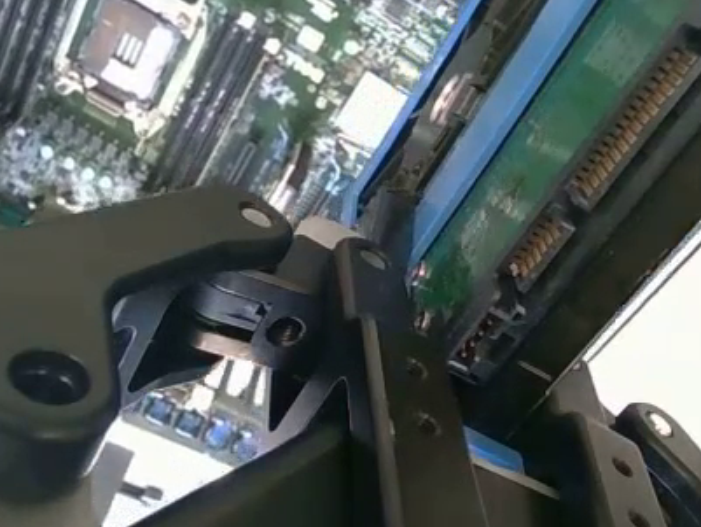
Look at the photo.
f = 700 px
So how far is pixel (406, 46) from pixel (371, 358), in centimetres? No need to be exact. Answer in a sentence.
Going straight from pixel (406, 46) to pixel (371, 358) covers 40 centimetres.
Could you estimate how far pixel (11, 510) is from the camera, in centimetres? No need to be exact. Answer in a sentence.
Pixel (11, 510) has a depth from the camera of 7 centimetres.
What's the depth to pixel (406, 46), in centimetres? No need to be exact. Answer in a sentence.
The camera is separated from pixel (406, 46) by 45 centimetres.
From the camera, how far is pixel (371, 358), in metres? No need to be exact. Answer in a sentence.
The z-distance from the camera to pixel (371, 358) is 0.09 metres.
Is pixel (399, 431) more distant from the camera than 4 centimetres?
yep
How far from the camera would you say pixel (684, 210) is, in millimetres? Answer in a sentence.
The distance between the lens and pixel (684, 210) is 100 millimetres.
